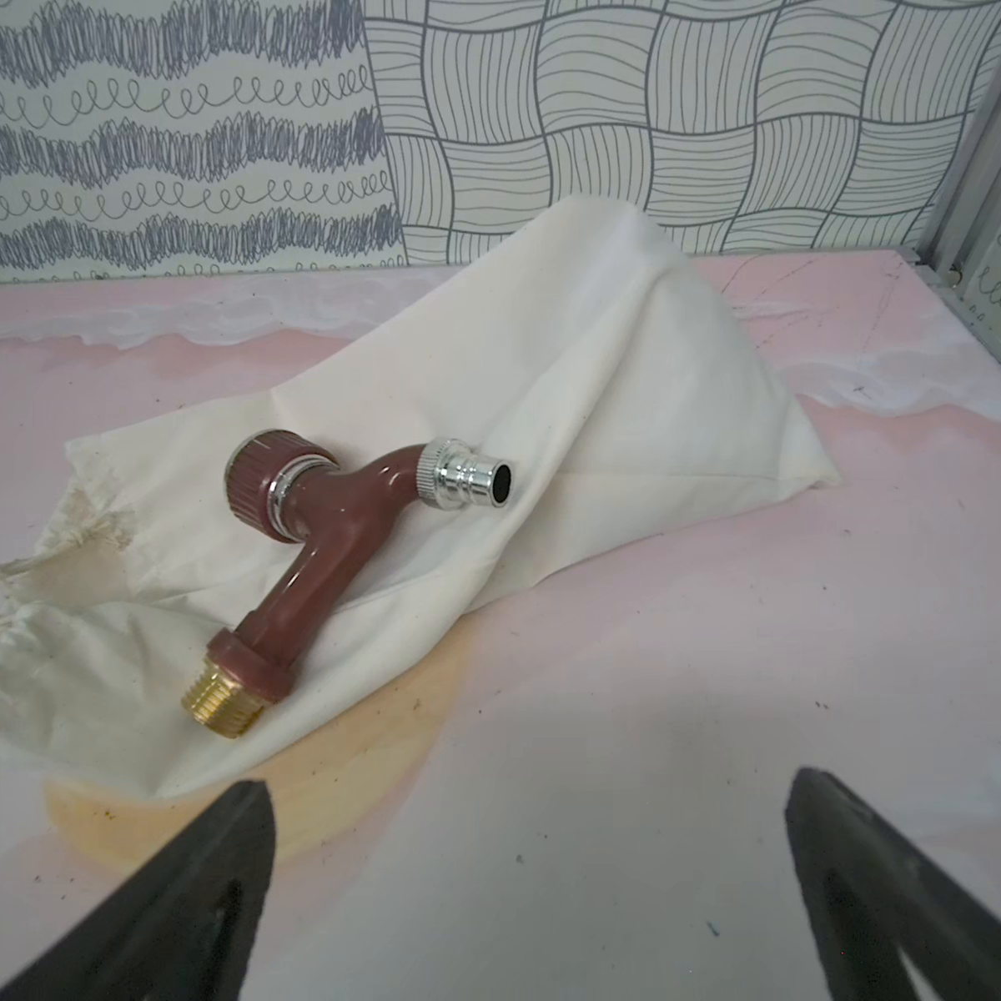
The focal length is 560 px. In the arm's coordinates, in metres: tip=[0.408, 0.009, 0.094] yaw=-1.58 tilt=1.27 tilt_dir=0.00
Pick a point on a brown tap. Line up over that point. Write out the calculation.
Brown tap: at (291, 495)
Going straight down, the gripper lands at: (536, 920)
Error right in the image ≈ -0.088 m
Error up in the image ≈ 0.111 m
Image right, in the arm's axes = (cos(yaw), sin(yaw)) = (cos(-1.58), sin(-1.58)) = (-0.009, -1.000)
Image up, in the arm's axes = (-sin(yaw), cos(yaw)) = (1.000, -0.009)
Move = error right × image right + error up × image up = -0.088 × (-0.009, -1.000) + 0.111 × (1.000, -0.009) = (0.112, 0.087) m
Target = tip + move = (0.408, 0.009) + (0.112, 0.087) = (0.520, 0.096) m
Length of the move = √(0.112² + 0.087²) = 0.142 m
Lined up to begin with (within 0.02 m)? 0.142 ≥ 0.02, so no
